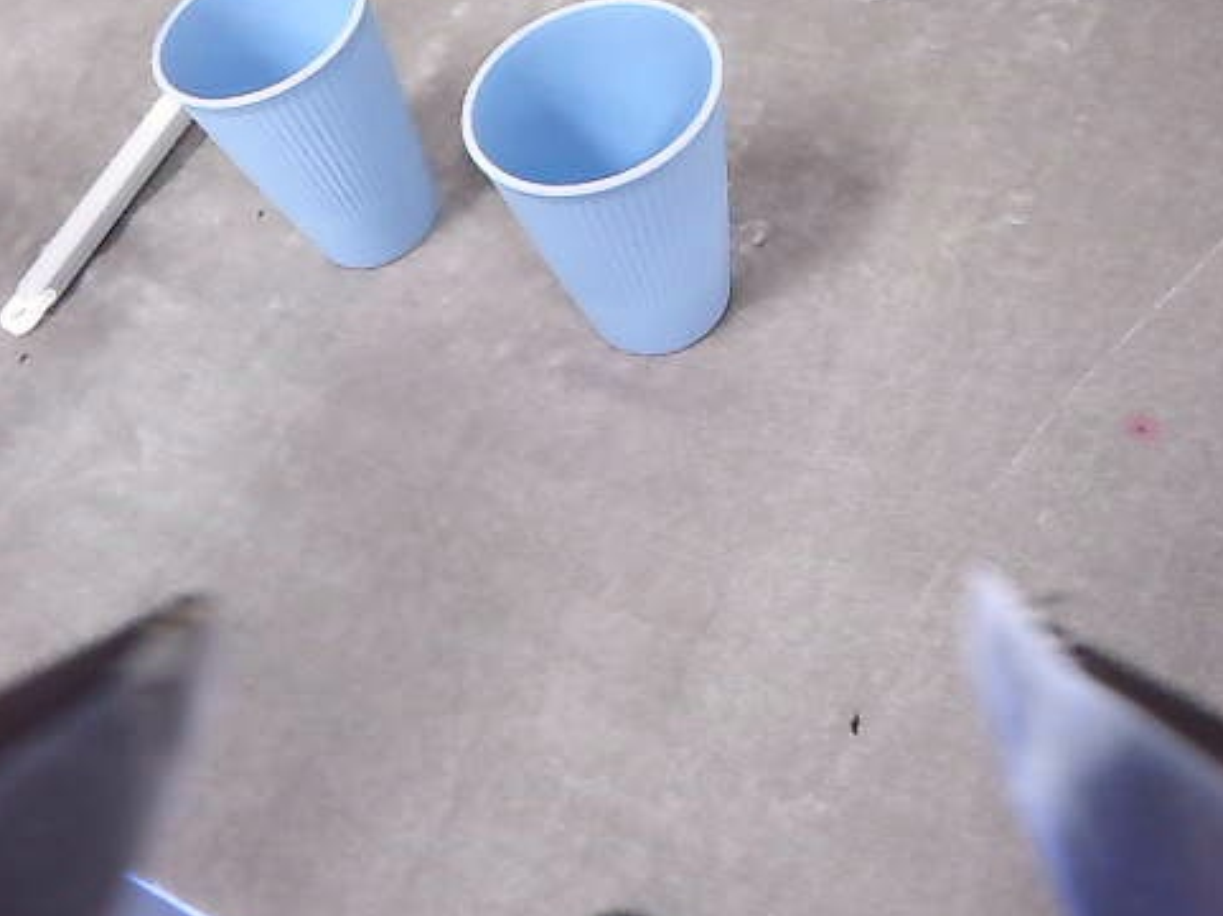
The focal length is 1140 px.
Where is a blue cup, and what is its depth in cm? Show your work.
Position in the image: (593, 118)
Edge pixels: (588, 4), (603, 337)
Span in the image = sqrt((603 - 588)**2 + (337 - 4)**2) = 333 px
Real span ~ 11.5 cm
Distance = focal length * real span / span in the image = 1140 * 11.5 / 333 = 39.4 cm
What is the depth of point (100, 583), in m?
0.44
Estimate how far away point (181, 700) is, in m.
0.10
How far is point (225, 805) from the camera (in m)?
0.38
